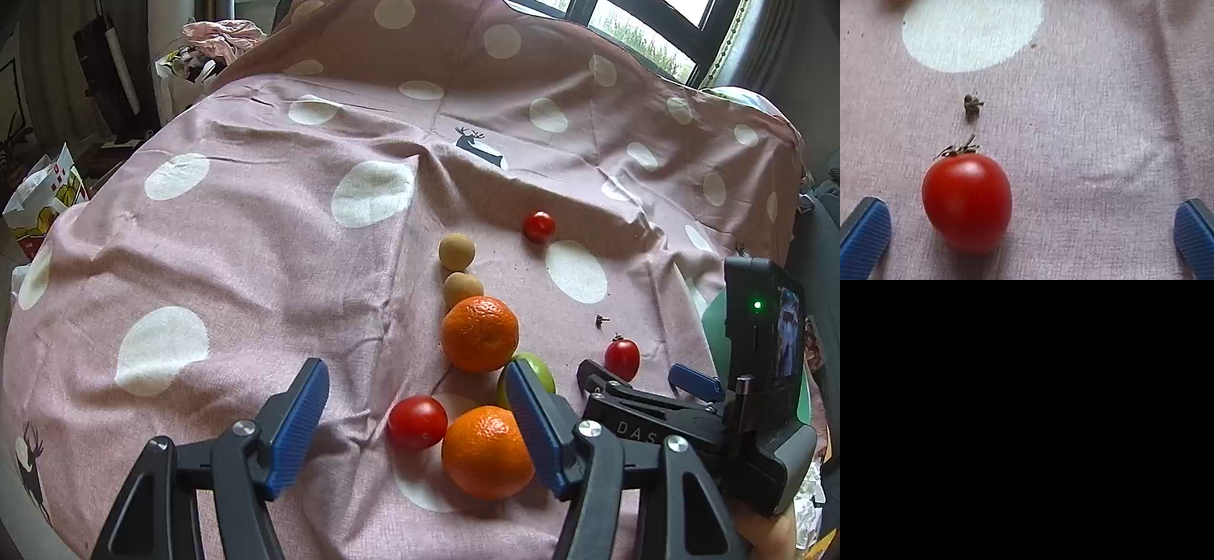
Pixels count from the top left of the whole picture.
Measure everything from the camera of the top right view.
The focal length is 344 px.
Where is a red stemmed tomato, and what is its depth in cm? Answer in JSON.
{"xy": [966, 202], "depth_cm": 9.0}
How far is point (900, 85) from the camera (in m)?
0.14
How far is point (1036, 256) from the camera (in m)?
0.10
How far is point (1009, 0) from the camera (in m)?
0.16
